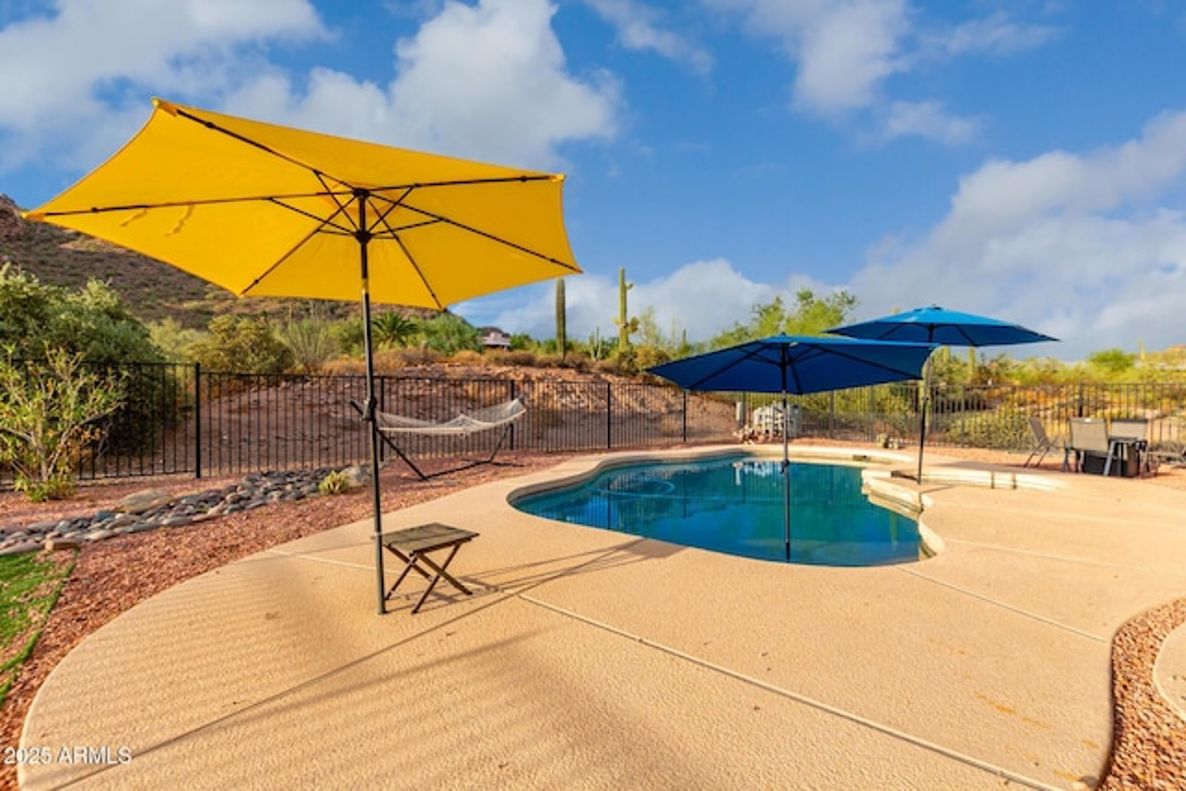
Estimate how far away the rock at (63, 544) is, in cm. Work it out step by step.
Opposite edges: (43, 545), (82, 542)
True size: about 28.9 cm
Apparent size = sqrt((82 - 43)^2 + (545 - 542)^2) = 39 px
Focal length: about 560 px
Distance from the camera = focal length * true size / apparent size = 560 * 28.9 / 39 = 415.0 cm
